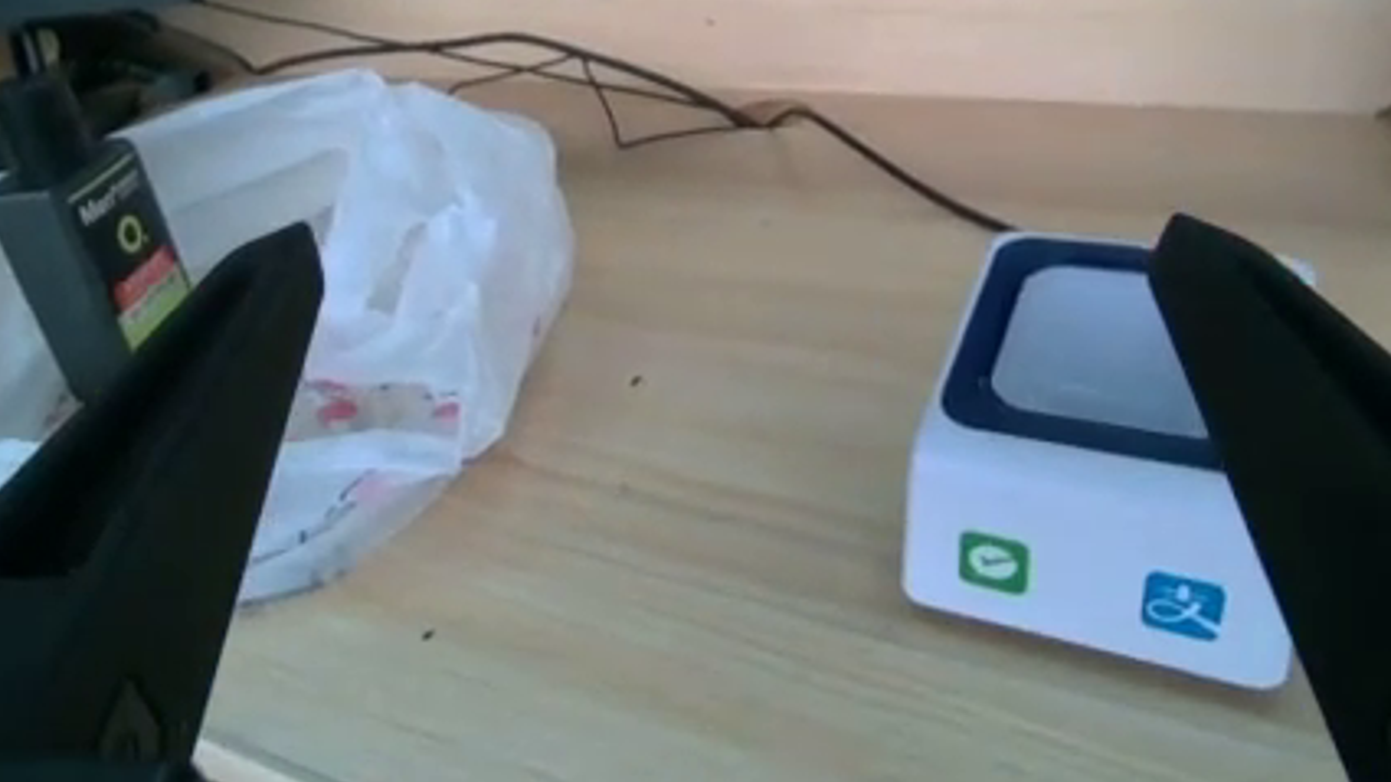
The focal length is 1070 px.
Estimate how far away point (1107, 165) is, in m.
0.529
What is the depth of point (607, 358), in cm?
45.0
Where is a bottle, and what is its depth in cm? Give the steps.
Location: (70, 204)
Opposite edges: (7, 261), (151, 191)
Apparent size = √((151 − 7)² + (261 − 191)²) = 160 px
Actual size ≈ 6.6 cm
Depth = focal length × actual size / apparent size = 1070 × 6.6 / 160 = 44.1 cm
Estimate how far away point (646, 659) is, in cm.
32.4
